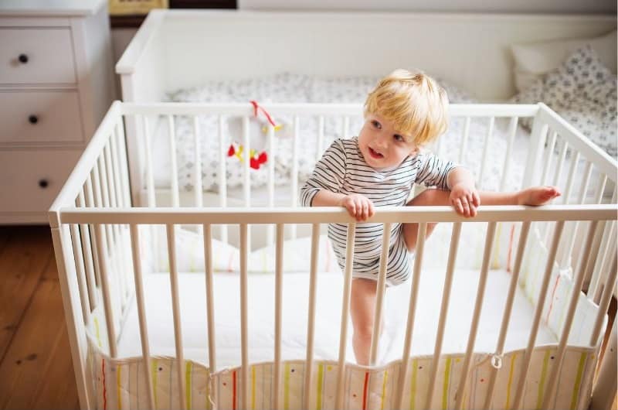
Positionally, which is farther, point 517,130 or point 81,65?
point 517,130

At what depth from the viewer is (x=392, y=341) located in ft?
5.38

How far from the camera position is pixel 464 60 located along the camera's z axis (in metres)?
2.70

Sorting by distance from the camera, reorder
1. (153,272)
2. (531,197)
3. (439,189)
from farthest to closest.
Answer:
(153,272) → (439,189) → (531,197)

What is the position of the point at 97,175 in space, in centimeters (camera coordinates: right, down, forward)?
(-49, -7, 147)

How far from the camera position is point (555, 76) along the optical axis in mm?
2518

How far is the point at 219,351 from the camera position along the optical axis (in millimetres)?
1586

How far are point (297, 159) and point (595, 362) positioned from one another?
0.92 meters

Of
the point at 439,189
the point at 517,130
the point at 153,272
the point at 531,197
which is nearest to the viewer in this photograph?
the point at 531,197

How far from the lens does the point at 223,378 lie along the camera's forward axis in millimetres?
1394

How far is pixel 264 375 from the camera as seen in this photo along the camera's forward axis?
4.63ft

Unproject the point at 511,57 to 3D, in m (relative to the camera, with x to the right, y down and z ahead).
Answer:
(0.85, -0.62, 2.69)

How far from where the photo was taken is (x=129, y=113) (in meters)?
1.70

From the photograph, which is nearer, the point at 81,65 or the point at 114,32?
the point at 81,65

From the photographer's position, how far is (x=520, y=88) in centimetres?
266

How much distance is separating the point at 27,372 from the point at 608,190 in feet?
6.08

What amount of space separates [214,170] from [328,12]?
0.97 m

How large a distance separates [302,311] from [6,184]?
4.05 ft

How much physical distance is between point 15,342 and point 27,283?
31 cm

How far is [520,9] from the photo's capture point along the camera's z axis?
8.97 ft

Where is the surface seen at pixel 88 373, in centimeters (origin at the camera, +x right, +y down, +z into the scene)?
(-46, 35, 133)

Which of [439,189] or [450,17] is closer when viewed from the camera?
[439,189]

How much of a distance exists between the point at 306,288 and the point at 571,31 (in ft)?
5.57
